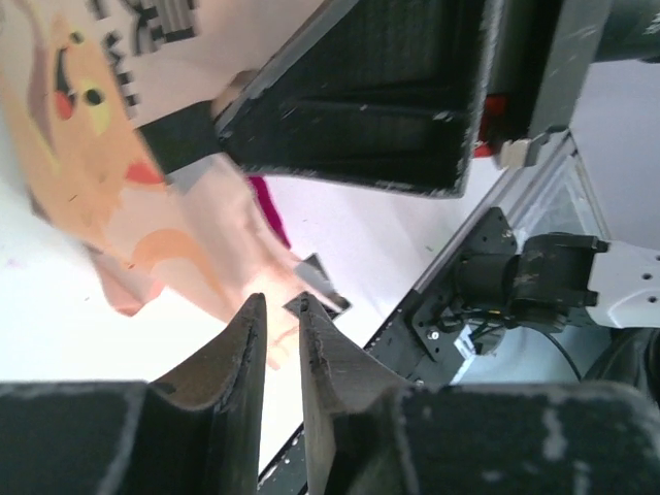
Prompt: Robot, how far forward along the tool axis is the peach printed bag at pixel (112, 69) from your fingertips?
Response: 2.2 in.

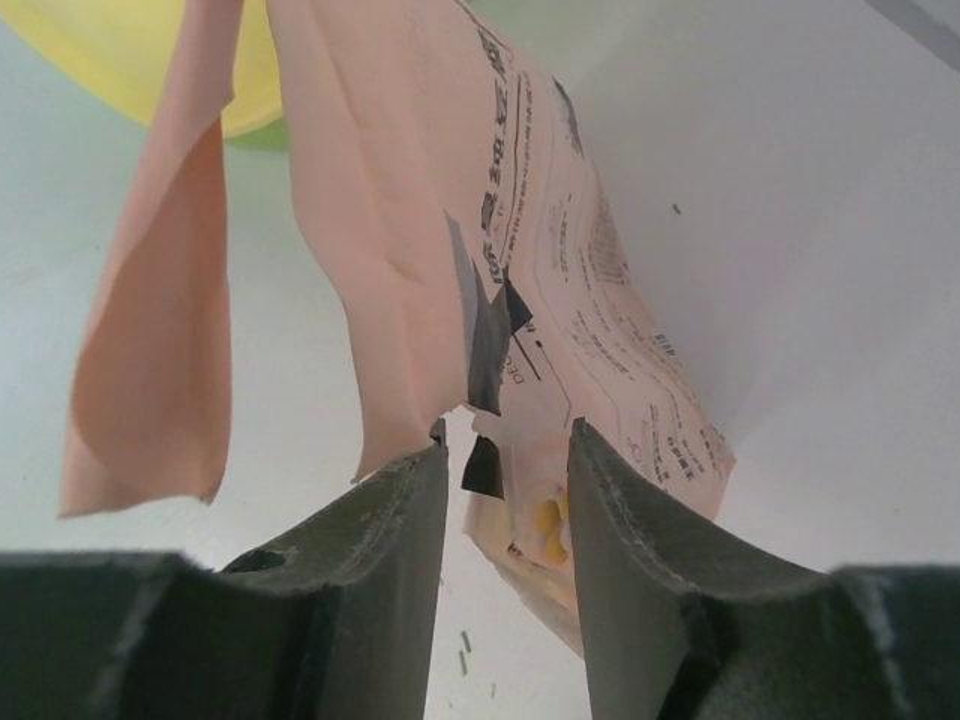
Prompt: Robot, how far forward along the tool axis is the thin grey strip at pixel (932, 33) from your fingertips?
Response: 12.3 in.

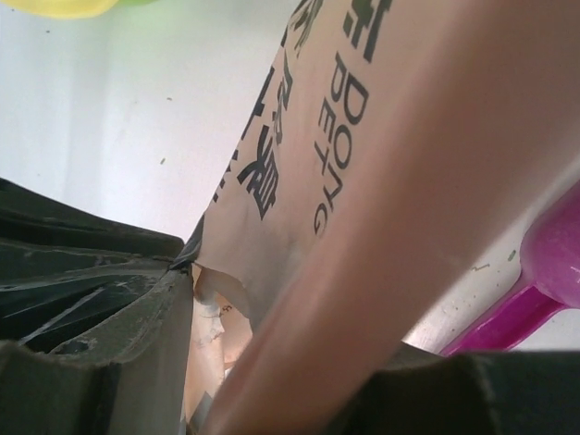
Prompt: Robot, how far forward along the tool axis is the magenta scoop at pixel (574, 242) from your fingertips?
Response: 1.4 in.

